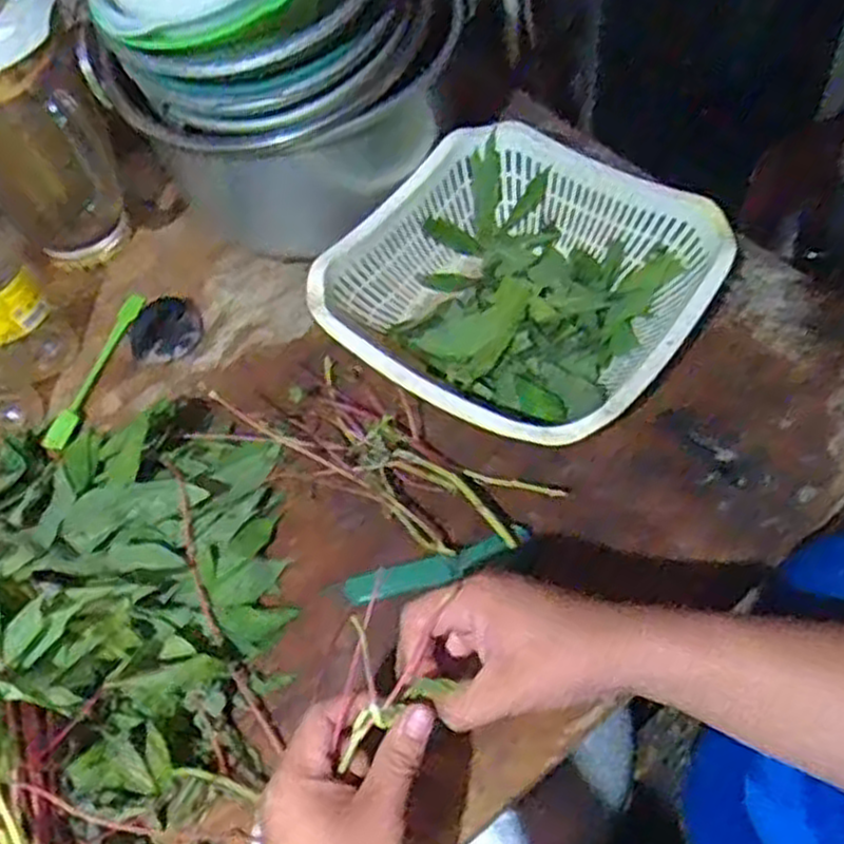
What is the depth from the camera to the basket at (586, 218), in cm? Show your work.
Edge pixels: (387, 198), (662, 370)
Real size across the view ≈ 28.0 cm
Size in pixels = √((662 - 387)² + (370 - 198)²) = 324 px
Focal length ≈ 830 px
Depth = focal length · real size / size in pixels = 830 · 28.0 / 324 = 71.7 cm
